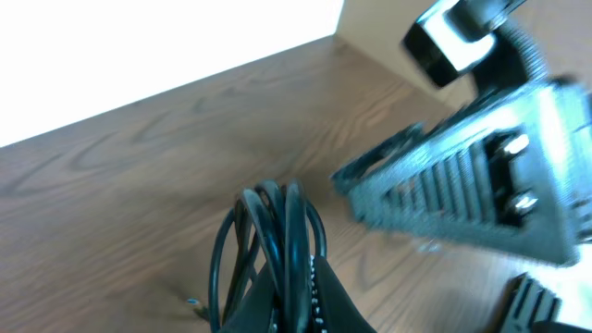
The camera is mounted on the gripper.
The distance from the camera to the blue-tipped plug seen at (x=191, y=301) is 39.8 cm.
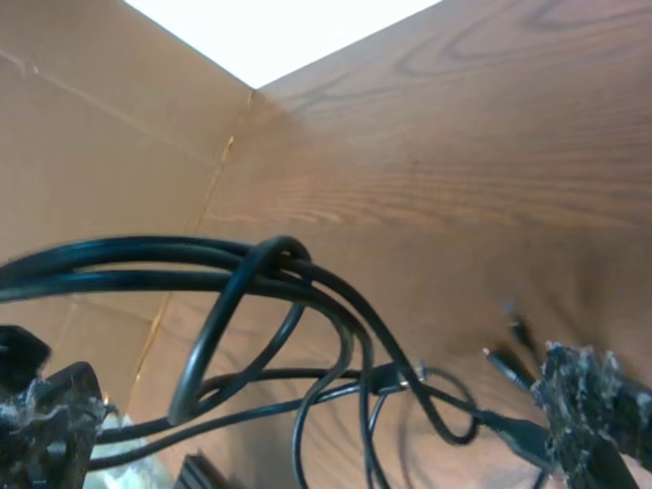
The distance from the camera to the cardboard wall seen at (x=41, y=136) is 81.4 cm.
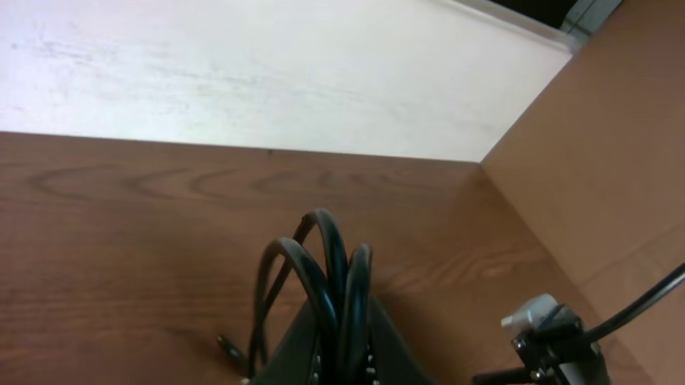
The distance from the camera to the cardboard wall seen at (x=610, y=160) is 76.3 cm.
